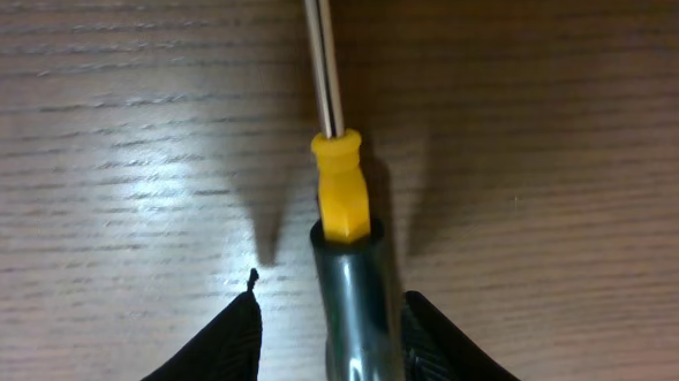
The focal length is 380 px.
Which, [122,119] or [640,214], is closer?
[122,119]

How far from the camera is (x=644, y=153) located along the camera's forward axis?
9.5cm

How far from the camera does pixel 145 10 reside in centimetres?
7.2

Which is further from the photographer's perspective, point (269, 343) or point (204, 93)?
point (269, 343)

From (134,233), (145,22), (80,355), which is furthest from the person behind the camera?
(80,355)

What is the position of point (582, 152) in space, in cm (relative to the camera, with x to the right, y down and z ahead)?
(6.0, -0.9, 9.4)

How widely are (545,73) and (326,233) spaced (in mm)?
60

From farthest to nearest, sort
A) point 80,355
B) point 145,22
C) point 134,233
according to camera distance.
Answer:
point 80,355, point 134,233, point 145,22

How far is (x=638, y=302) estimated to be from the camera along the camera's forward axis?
12.1cm

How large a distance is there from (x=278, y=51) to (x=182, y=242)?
57 mm

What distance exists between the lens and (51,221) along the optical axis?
94 mm

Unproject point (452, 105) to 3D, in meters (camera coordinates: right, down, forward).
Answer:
(0.026, -0.019, 0.086)

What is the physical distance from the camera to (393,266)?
4.24 inches

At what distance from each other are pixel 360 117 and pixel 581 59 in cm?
5.0

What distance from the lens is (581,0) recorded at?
0.077m

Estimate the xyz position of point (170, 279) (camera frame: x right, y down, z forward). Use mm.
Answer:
(-48, 25, 105)

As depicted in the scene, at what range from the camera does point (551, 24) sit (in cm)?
7.9

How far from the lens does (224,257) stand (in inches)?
4.04

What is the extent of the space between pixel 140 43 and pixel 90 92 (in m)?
0.016

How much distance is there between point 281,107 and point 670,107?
0.091m

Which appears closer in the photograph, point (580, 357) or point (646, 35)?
point (646, 35)

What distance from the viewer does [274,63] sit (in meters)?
0.079

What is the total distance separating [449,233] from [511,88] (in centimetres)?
4.0
